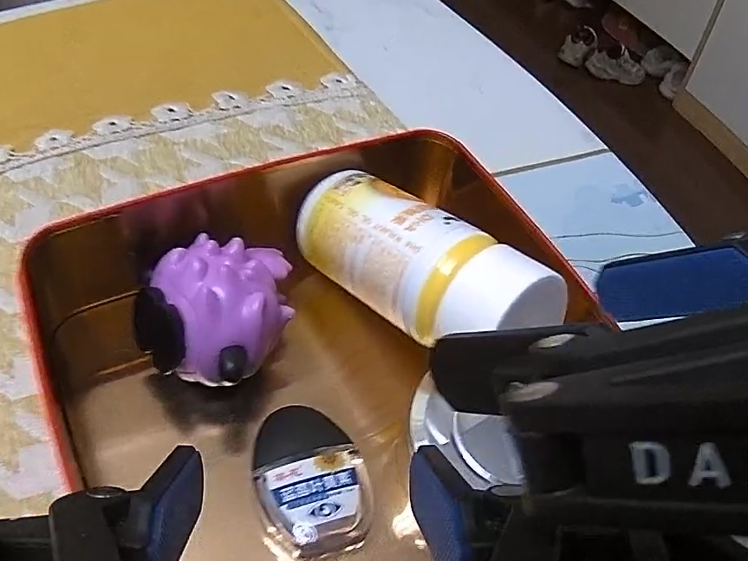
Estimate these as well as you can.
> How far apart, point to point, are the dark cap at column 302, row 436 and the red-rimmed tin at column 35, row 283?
Roughly 10.8 cm
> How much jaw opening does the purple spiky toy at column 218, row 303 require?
Roughly 5.3 cm
